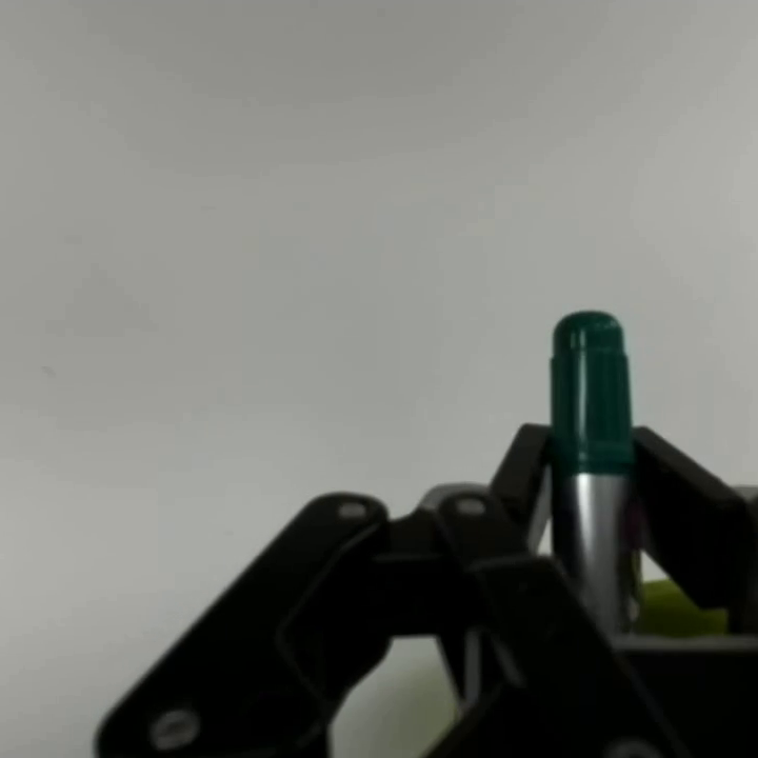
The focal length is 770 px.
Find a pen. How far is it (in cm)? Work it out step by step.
Pixel: (592, 385)
Edges: (552, 474), (632, 471)
Span in pixels = √((632 − 552)² + (474 − 471)²) = 80 px
Real span ≈ 1.5 cm
Depth = focal length × real span ÷ span in pixels = 770 × 1.5 ÷ 80 = 14.4 cm
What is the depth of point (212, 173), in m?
0.29
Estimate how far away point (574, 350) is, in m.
0.16
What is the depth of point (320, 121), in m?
0.30
